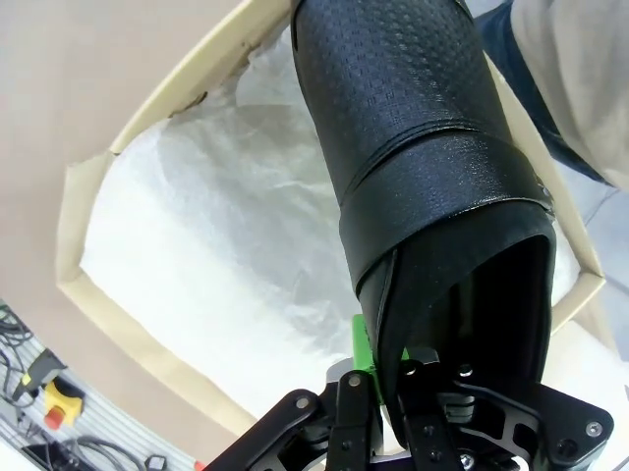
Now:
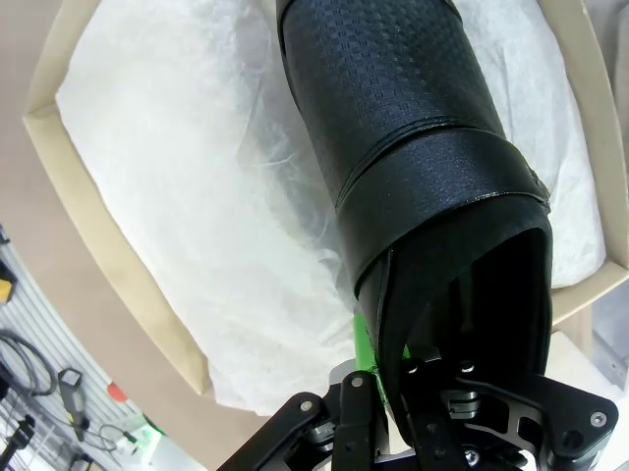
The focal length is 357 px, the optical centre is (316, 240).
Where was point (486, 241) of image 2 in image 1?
on the gripper
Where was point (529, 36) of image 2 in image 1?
hidden
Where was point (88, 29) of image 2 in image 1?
[85, 218]
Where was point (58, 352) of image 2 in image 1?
[139, 444]
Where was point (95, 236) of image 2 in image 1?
[152, 364]
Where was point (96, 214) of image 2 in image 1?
[146, 346]
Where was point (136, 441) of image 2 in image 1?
out of view
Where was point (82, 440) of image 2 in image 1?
out of view
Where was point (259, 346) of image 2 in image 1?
hidden
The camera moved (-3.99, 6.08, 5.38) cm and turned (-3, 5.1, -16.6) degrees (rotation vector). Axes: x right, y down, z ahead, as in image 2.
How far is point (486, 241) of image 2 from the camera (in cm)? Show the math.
Match in image 1: it moves with the camera, so can't triangulate
Depth ≈ 8.2 cm
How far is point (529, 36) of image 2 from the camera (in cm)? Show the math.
Match in image 1: hidden, so can't triangulate
Depth ≈ 16.3 cm
